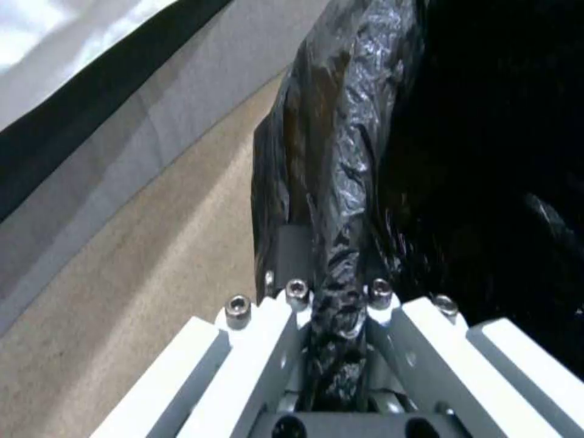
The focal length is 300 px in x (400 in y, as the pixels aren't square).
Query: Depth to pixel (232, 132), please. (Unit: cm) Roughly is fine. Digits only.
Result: 64
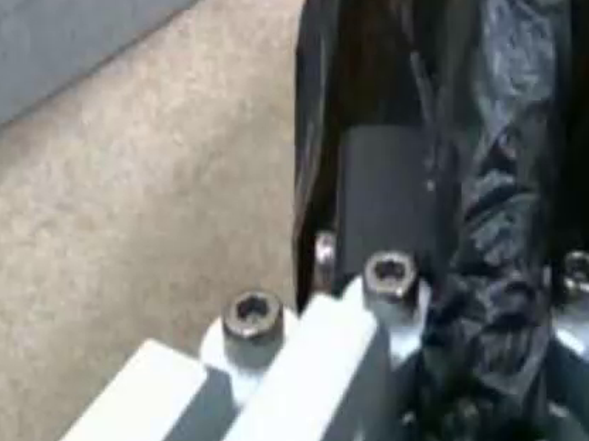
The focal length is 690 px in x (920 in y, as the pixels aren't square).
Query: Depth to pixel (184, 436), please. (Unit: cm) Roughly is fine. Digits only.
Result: 8
